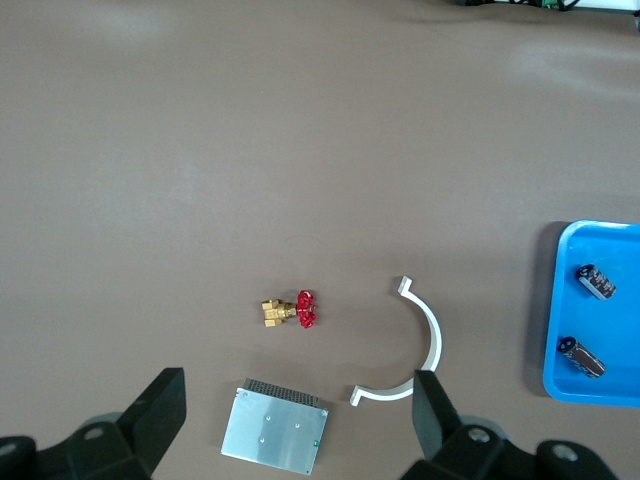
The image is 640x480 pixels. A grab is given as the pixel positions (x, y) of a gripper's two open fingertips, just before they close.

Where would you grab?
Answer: [[376, 380], [379, 402]]

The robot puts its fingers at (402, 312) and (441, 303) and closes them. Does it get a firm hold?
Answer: Yes

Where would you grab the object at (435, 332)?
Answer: [[417, 319], [437, 311]]

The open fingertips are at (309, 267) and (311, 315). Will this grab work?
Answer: No

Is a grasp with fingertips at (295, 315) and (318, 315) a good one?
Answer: Yes

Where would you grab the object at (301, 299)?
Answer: [[304, 282], [307, 330]]

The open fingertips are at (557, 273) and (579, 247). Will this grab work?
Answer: No

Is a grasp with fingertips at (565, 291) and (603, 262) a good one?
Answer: Yes

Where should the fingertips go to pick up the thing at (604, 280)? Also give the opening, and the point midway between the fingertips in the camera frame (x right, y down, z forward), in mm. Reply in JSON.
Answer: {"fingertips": [[568, 293], [608, 270]], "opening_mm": 69, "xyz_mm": [392, 55, 568]}

